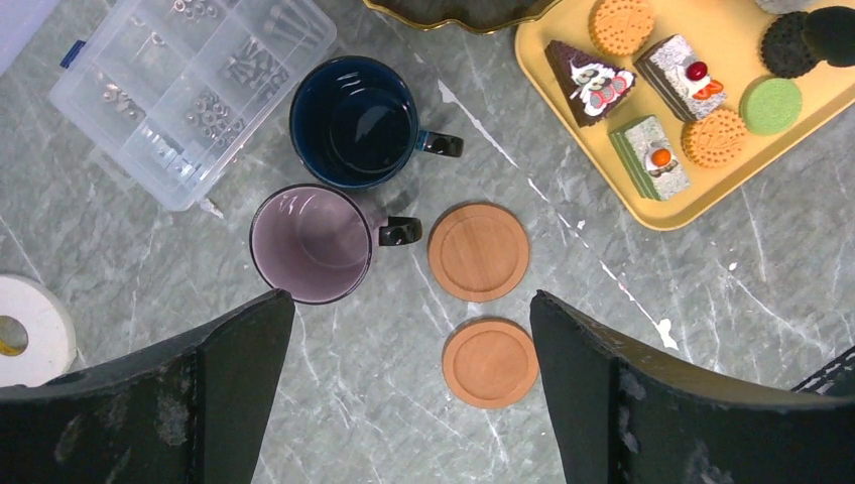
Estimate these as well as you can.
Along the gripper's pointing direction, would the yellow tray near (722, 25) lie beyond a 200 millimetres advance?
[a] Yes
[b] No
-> [a]
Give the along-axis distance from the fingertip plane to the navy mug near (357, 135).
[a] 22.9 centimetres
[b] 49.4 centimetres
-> [a]
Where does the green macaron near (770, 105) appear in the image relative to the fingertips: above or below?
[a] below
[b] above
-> [b]
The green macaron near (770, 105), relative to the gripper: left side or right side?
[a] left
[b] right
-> [b]
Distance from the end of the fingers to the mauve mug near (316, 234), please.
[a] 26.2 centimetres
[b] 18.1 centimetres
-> [a]
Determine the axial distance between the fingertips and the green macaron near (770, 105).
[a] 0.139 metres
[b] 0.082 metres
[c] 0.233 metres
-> [c]
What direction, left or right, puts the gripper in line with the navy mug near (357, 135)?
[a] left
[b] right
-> [a]
